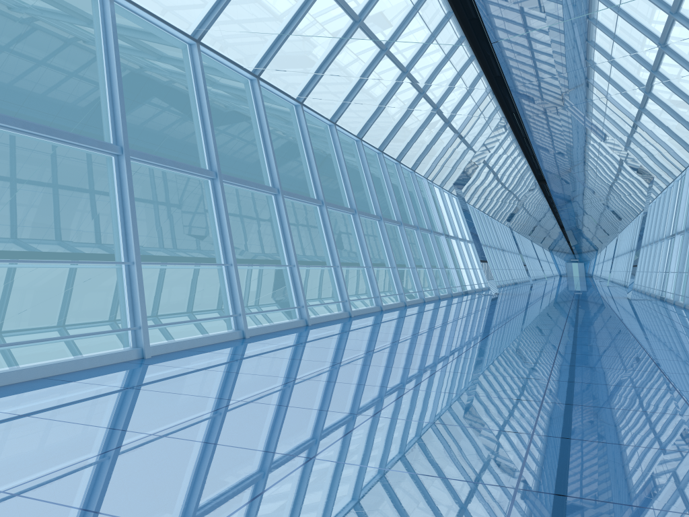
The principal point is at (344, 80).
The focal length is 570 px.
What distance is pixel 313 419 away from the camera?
365cm

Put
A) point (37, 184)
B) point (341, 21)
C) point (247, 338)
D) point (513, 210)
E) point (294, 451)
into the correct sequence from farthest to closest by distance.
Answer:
point (37, 184) → point (513, 210) → point (247, 338) → point (341, 21) → point (294, 451)

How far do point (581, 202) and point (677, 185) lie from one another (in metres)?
4.96

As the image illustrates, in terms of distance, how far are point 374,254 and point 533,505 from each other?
28.7 metres

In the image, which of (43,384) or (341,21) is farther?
(341,21)

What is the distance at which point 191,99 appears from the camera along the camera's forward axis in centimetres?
4709

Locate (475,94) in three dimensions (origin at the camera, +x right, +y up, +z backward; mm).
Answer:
(2123, -222, -9241)

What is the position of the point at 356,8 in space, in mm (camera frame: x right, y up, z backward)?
(144, 837, -6582)

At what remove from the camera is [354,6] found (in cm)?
654

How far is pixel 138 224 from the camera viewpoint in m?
44.8

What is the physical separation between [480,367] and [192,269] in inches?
1497

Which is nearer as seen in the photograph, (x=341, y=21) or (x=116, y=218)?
(x=341, y=21)

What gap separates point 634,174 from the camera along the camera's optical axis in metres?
19.4

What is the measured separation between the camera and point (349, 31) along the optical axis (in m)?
7.45

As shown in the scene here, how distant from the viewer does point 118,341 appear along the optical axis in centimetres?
4257

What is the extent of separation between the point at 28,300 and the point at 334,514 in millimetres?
54112

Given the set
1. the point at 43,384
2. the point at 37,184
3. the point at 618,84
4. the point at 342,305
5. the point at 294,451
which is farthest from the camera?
the point at 37,184

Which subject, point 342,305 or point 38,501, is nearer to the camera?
point 38,501

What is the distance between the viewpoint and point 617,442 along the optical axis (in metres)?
3.27

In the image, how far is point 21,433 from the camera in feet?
10.7

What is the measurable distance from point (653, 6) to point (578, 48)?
112cm

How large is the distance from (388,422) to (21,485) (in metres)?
2.07

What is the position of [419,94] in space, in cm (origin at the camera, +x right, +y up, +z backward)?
(132, -24, -999)
